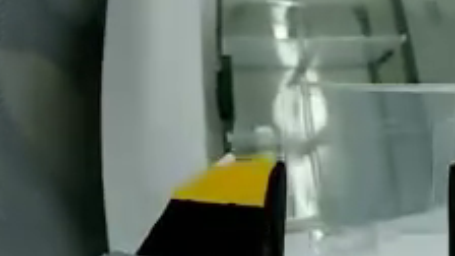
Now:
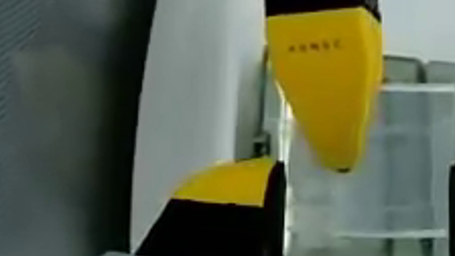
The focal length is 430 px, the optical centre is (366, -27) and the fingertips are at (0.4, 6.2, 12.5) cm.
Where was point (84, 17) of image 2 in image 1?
out of view
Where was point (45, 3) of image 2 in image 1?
out of view
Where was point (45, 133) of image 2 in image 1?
[6, 103]
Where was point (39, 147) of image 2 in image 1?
out of view
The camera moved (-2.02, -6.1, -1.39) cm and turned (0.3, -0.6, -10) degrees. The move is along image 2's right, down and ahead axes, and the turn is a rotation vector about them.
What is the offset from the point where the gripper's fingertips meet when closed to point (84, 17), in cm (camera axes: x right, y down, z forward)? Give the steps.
Match in image 1: out of view, so can't triangulate
Estimated depth ≈ 23.8 cm
Right of the camera ≈ -18.6 cm
Down from the camera ≈ 2.9 cm
Offset = (right, down, depth) − fingertips = (-18.6, 2.9, 23.8) − (0.4, 6.2, 12.5) = (-19.0, -3.3, 11.3) cm
Between the fingers? no
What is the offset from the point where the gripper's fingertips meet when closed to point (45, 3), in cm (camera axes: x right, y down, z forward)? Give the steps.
Match in image 1: out of view, so can't triangulate
Estimated depth ≈ 20.0 cm
Right of the camera ≈ -18.8 cm
Down from the camera ≈ 1.7 cm
Offset = (right, down, depth) − fingertips = (-18.8, 1.7, 20.0) − (0.4, 6.2, 12.5) = (-19.2, -4.5, 7.5) cm
Between the fingers? no
